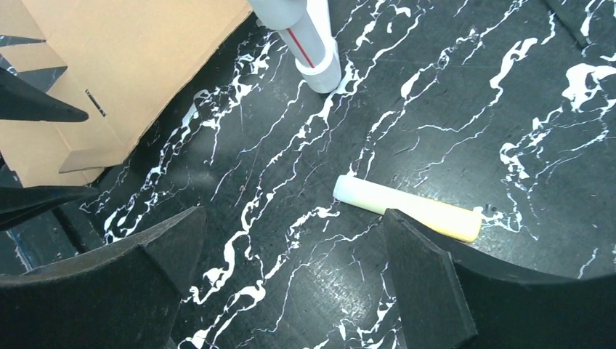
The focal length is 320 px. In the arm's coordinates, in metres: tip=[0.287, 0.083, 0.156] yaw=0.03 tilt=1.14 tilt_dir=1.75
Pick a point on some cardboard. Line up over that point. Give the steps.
Cardboard: pixel (134, 46)
Going straight down, the gripper lands at: (347, 233)
Gap right in the image ≈ -0.271 m
Gap up in the image ≈ 0.250 m
Image right, in the arm's axes = (cos(yaw), sin(yaw)) = (cos(0.03), sin(0.03)) = (1.000, 0.030)
Image up, in the arm's axes = (-sin(yaw), cos(yaw)) = (-0.030, 1.000)
Move = gap right * image right + gap up * image up = -0.271 * (1.000, 0.030) + 0.250 * (-0.030, 1.000) = (-0.279, 0.242) m
Goal = tip + move = (0.287, 0.083) + (-0.279, 0.242) = (0.008, 0.325) m
Distance to move = sqrt((-0.279)^2 + 0.242^2) = 0.369 m
Lined up already (within 0.02 m)? 0.369 >= 0.02, so no
